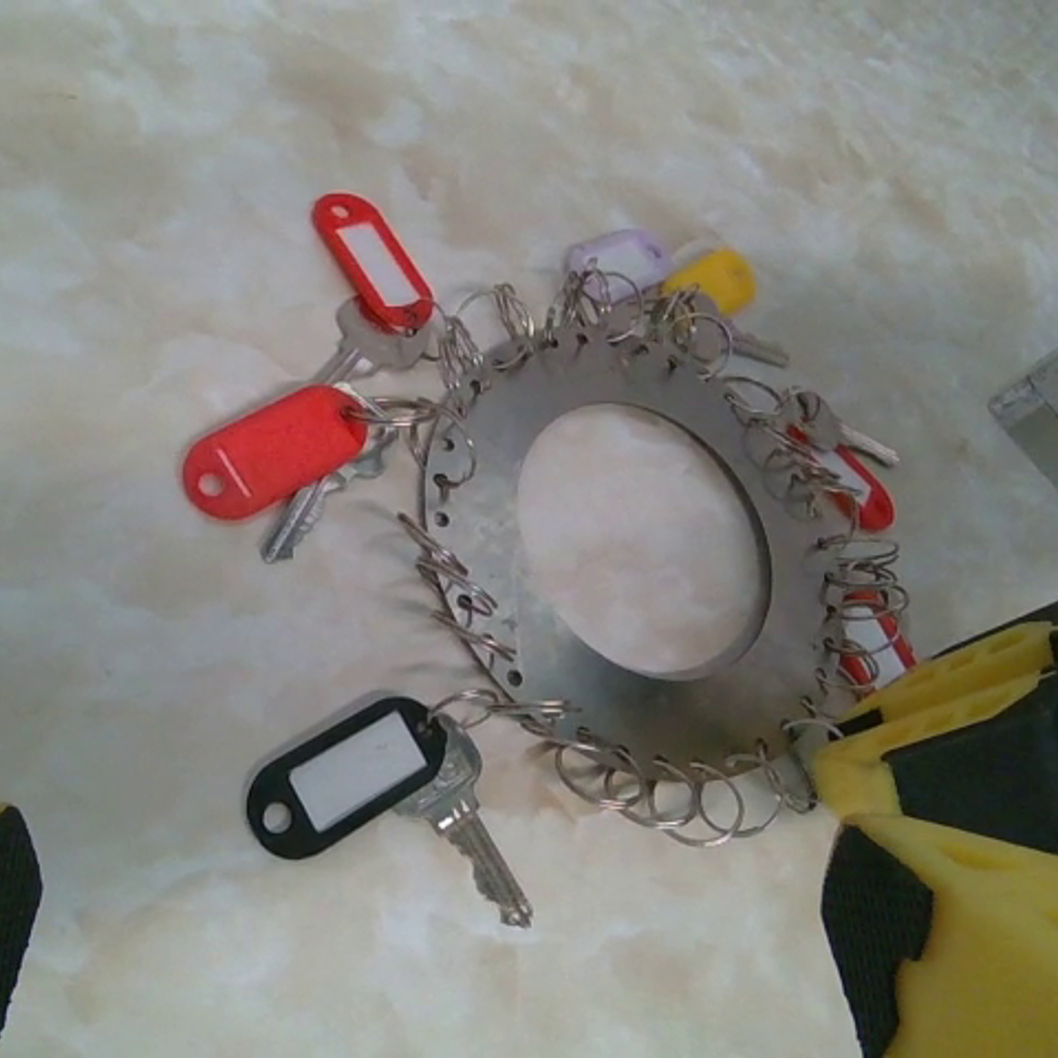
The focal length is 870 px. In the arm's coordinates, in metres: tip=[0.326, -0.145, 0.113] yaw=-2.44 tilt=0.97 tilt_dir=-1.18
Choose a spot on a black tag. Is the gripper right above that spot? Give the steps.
Black tag: at (349, 772)
Going straight down, the gripper lands at: (226, 896)
Gap right in the picture: about 0.025 m
Gap up in the picture: about 0.026 m
Picture right, in the arm's axes = (cos(yaw), sin(yaw)) = (cos(-2.44), sin(-2.44)) = (-0.764, -0.645)
Picture up, in the arm's axes = (-sin(yaw), cos(yaw)) = (0.645, -0.764)
Move = gap right * picture right + gap up * picture up = 0.025 * (-0.764, -0.645) + 0.026 * (0.645, -0.764) = (-0.002, -0.036) m
Goal = tip + move = (0.326, -0.145) + (-0.002, -0.036) = (0.324, -0.181) m
Distance to move = sqrt((-0.002)^2 + (-0.036)^2) = 0.036 m
Lined up (within 0.02 m)? 0.036 >= 0.02, so no
